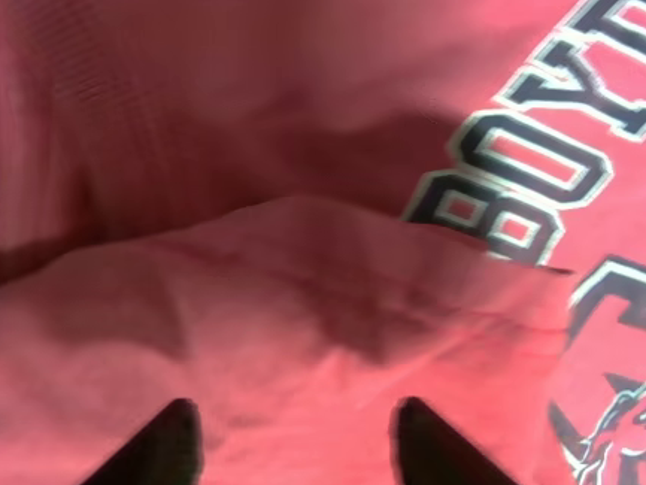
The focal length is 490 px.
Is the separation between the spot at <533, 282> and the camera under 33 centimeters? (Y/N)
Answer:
Y.
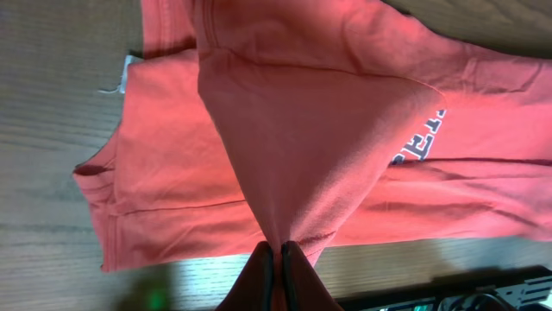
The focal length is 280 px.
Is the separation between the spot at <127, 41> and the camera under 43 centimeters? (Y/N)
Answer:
Y.
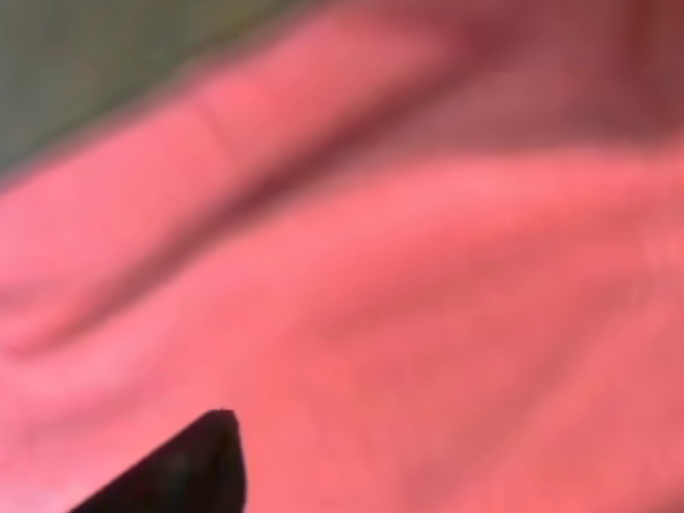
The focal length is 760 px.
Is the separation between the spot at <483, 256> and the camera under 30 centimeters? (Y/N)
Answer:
Y.
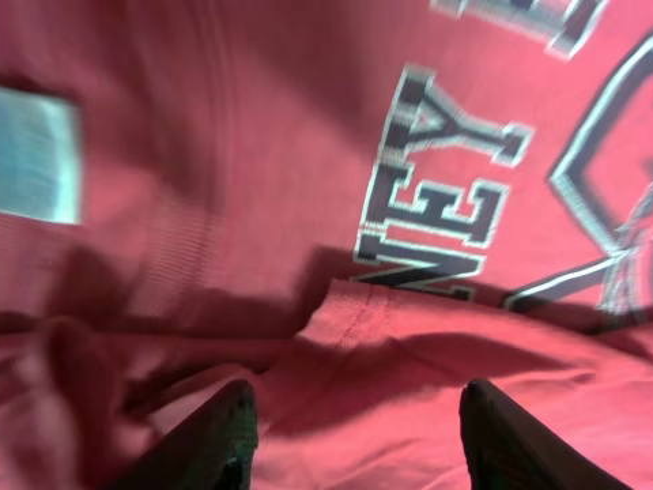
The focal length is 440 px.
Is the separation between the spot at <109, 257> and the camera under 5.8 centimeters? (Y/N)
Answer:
N.
